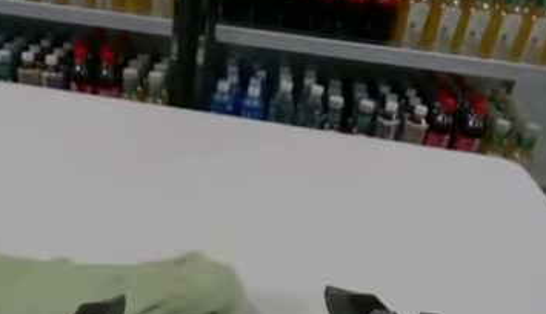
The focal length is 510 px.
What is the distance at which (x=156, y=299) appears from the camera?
1.080ft

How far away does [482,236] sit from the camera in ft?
1.548

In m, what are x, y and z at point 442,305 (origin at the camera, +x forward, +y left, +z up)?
(0.380, -0.122, -0.109)

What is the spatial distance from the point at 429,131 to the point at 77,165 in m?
1.074

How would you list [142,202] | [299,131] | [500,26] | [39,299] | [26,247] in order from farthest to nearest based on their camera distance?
[500,26] → [299,131] → [142,202] → [26,247] → [39,299]

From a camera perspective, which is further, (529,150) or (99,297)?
(529,150)

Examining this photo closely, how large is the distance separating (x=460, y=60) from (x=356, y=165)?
84.0 centimetres

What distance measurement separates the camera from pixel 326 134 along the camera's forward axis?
611mm

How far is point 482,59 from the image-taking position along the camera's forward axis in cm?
128.6

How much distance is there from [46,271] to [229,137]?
272 mm

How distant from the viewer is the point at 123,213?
41.6cm

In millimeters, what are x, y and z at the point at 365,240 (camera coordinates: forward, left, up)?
(436, -76, -71)

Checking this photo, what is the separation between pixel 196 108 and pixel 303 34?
320 mm

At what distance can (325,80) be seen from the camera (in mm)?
1510

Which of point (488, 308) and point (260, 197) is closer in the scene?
point (488, 308)

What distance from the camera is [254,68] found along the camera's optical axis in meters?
1.496

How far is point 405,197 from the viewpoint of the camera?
509 millimetres

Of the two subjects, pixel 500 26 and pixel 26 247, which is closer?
pixel 26 247

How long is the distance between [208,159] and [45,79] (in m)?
1.000

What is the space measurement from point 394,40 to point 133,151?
0.953 meters

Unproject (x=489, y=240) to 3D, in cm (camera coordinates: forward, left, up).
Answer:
(46.6, -18.9, -7.5)

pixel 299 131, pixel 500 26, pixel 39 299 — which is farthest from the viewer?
pixel 500 26

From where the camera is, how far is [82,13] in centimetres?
125.0
